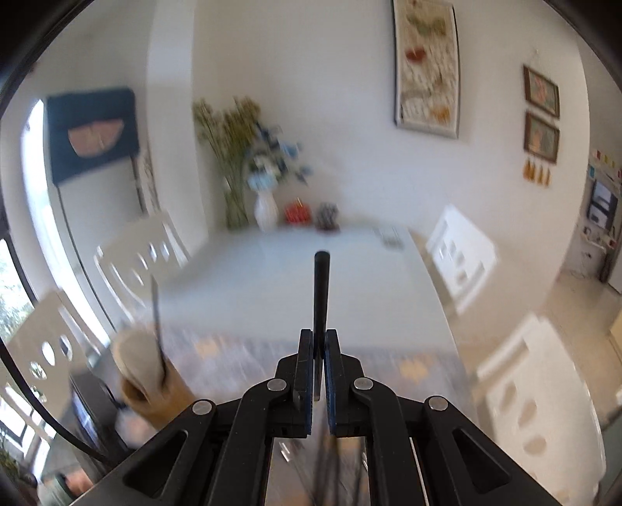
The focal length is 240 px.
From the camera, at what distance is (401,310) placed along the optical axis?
530 millimetres

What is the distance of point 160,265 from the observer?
2.376 ft

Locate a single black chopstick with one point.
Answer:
(322,288)

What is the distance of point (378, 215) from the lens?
3.088ft

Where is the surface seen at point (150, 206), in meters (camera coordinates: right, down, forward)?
(-0.681, -0.295, 0.809)

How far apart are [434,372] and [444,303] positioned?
0.32 m

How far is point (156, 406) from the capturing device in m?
0.20

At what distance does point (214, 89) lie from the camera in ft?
2.17

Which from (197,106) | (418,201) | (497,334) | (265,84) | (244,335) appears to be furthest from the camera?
(497,334)

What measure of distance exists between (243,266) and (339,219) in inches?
18.53

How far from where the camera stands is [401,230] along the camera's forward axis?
0.93 metres

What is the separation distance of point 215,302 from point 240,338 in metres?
0.15

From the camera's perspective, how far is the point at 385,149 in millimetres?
786

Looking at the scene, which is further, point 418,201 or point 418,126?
point 418,201

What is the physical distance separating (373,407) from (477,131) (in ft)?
3.51

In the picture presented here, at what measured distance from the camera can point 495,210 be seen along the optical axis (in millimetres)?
815

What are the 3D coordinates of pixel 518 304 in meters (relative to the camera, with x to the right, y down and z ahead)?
(1.209, 0.164, 1.018)

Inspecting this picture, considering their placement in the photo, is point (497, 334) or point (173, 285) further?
point (497, 334)
